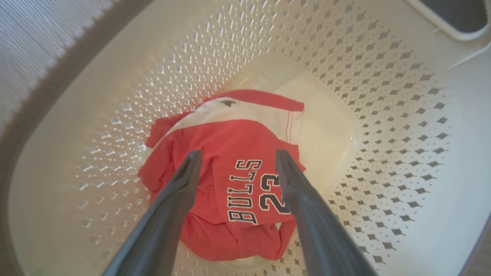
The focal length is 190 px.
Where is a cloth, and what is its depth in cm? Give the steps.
Pixel: (243, 125)
Edges: (220, 94), (222, 259)
Apparent span = √((222 − 220)² + (259 − 94)²) = 165 px
Real span ≈ 17.7 cm
Distance = focal length × real span ÷ apparent span = 190 × 17.7 ÷ 165 = 20.4 cm
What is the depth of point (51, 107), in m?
0.09
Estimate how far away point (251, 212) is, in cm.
17.5
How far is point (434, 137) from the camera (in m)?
0.15
